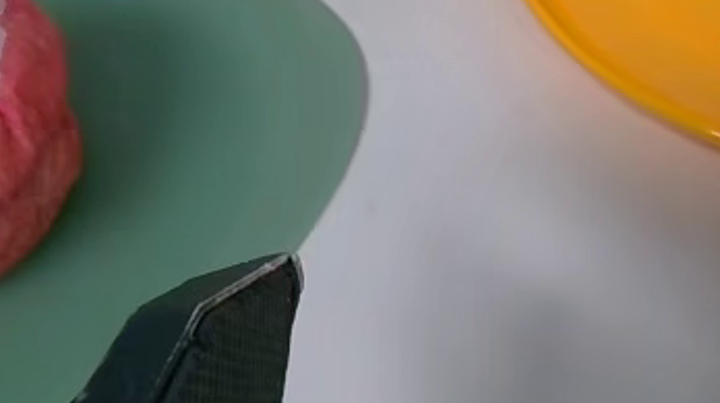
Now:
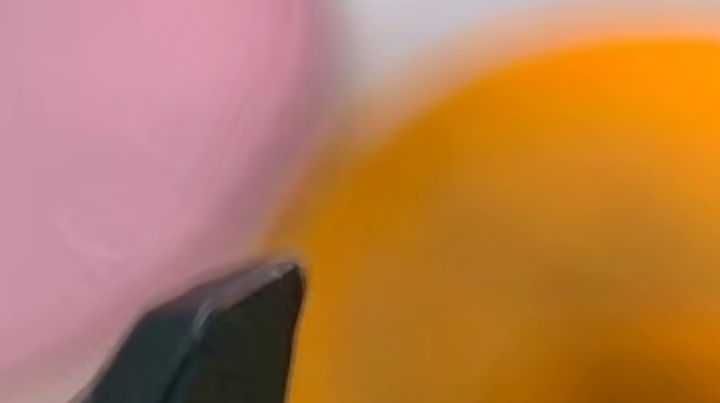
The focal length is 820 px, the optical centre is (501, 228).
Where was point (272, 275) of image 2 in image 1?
on the gripper
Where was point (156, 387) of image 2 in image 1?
on the gripper
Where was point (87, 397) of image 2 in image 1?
on the gripper
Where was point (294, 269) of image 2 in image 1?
on the gripper
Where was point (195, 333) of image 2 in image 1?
on the gripper
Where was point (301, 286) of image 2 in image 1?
on the gripper
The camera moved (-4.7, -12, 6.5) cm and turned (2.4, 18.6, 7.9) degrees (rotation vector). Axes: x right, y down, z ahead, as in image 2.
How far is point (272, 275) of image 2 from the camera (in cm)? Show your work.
Match in image 1: it moves with the camera, so can't triangulate
Estimated depth ≈ 9.0 cm
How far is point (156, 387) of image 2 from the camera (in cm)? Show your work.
Match in image 1: it moves with the camera, so can't triangulate
Estimated depth ≈ 6.5 cm
